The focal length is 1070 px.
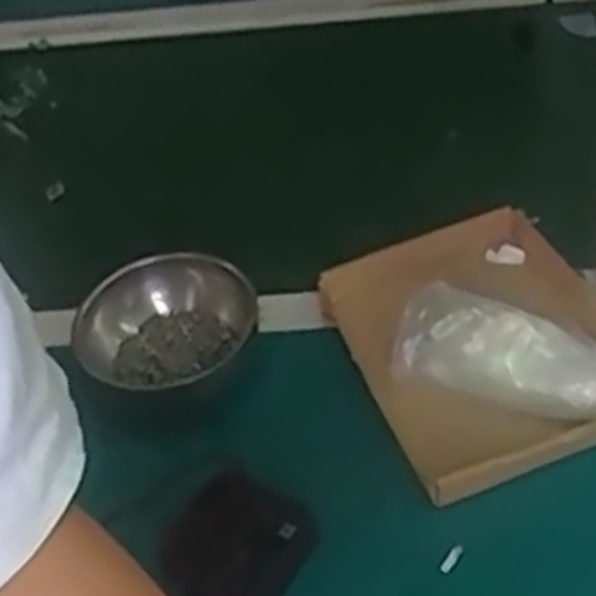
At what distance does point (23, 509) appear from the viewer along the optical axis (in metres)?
0.351

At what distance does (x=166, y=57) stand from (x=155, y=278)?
607mm

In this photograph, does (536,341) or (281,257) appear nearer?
(536,341)

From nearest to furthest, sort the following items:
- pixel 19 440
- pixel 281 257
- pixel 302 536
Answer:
pixel 19 440 < pixel 302 536 < pixel 281 257

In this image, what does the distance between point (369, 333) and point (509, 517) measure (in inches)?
7.09

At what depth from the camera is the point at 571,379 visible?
2.286 ft

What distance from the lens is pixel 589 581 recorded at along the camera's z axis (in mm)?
770

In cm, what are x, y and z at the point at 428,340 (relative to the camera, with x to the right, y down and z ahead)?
(9.2, 3.0, 74.9)

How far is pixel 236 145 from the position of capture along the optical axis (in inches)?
52.57

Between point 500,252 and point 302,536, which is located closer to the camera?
point 302,536

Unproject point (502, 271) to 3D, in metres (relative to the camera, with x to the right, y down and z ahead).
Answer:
(0.162, -0.021, 0.845)

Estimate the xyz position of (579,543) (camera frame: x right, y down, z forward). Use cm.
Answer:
(20.9, 18.2, 77.6)

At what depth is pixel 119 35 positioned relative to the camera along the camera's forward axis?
50.94 inches

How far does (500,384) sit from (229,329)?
0.205m

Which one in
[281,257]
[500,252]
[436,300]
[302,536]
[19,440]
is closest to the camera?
[19,440]

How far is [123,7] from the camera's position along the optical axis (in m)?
1.317

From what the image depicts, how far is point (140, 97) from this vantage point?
1.300 m

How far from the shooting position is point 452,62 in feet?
4.150

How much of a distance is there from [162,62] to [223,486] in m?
0.766

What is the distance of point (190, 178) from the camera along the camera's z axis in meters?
1.295

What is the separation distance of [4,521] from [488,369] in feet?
1.469

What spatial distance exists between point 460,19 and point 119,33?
1.304 ft

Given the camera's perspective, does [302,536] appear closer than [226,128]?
Yes
